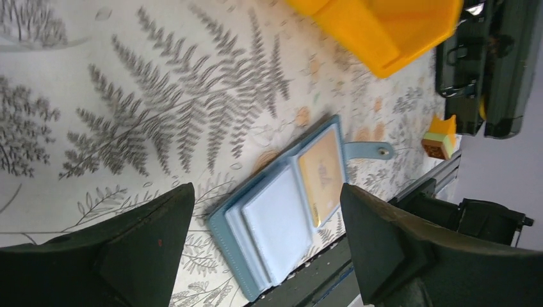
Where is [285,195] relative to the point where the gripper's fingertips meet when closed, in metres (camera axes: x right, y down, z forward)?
(0.013, 0.012, 0.072)

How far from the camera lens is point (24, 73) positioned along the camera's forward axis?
0.11m

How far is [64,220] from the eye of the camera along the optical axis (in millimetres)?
133

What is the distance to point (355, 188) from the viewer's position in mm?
132

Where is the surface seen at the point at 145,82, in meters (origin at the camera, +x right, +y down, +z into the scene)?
(-0.068, -0.039, 0.145)

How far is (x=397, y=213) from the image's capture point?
0.330 feet

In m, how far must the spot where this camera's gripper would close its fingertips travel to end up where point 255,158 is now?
0.07

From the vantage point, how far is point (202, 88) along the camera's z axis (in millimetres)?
168

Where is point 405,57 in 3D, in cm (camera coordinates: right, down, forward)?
(11.7, -8.8, 24.3)

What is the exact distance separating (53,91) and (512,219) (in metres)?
0.51

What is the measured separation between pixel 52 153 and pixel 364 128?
0.934 feet

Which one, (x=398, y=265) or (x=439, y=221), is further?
(x=439, y=221)

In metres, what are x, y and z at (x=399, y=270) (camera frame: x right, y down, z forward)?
(0.038, 0.034, 0.082)

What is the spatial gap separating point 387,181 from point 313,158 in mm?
209

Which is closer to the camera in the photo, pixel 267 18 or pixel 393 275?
pixel 393 275

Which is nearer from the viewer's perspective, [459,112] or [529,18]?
[529,18]

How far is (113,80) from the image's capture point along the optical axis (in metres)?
0.13

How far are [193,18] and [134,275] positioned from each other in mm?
136

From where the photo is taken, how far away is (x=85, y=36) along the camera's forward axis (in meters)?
0.12

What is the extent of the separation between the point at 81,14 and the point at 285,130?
0.15 m

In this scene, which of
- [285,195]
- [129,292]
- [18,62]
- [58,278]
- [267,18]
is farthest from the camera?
[285,195]

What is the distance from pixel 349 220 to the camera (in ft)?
0.44

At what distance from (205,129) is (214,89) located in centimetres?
2.6

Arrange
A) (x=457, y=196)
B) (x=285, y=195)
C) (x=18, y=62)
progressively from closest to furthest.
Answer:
(x=18, y=62) → (x=285, y=195) → (x=457, y=196)

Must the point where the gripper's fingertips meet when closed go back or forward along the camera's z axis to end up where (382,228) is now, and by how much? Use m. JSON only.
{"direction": "back", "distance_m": 0.055}

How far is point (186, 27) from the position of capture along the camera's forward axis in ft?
0.50

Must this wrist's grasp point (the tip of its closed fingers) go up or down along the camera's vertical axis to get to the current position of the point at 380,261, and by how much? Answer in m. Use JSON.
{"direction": "down", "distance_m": 0.018}
